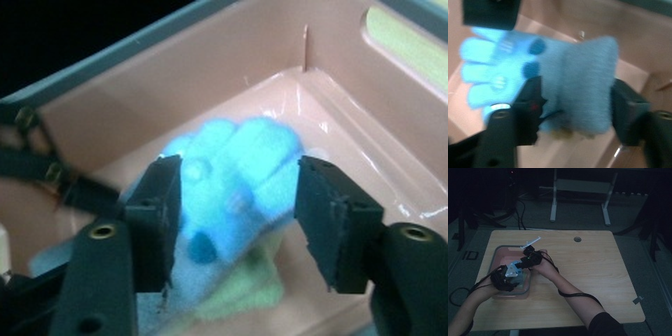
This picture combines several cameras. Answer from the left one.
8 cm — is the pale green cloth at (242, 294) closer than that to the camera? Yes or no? no
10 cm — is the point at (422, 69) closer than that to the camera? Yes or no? no
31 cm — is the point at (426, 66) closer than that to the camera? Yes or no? yes
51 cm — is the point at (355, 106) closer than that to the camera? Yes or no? yes
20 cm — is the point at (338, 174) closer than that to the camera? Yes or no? yes
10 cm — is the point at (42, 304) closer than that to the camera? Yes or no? yes
